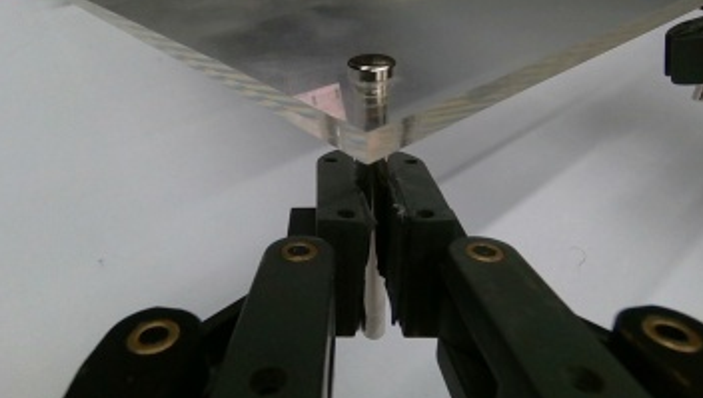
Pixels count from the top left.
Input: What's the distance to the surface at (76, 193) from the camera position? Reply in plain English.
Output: Estimated at 189 millimeters.
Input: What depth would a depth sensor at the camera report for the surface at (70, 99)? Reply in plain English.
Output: Depth: 223 millimeters.
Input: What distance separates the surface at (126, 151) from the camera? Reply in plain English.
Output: Roughly 208 millimeters.
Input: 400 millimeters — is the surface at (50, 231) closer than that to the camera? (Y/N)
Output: Y
